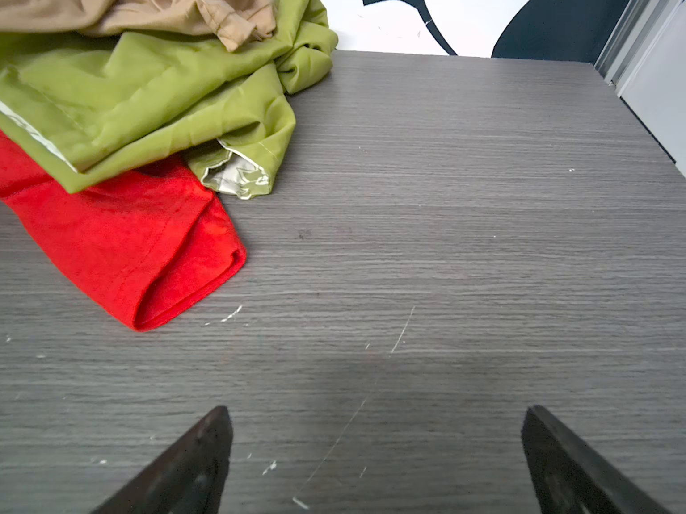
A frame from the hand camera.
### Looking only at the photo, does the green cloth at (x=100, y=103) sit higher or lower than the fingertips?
higher

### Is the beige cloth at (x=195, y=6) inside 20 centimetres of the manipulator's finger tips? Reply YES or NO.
NO

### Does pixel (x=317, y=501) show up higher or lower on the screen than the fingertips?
lower

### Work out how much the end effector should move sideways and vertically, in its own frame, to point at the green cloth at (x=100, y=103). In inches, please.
6.6 inches to the left, 3.1 inches up

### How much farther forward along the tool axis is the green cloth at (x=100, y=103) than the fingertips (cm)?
14.0 centimetres

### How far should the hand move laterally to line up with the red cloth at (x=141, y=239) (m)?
0.136 metres to the left

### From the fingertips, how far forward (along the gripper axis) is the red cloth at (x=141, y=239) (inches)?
3.8 inches

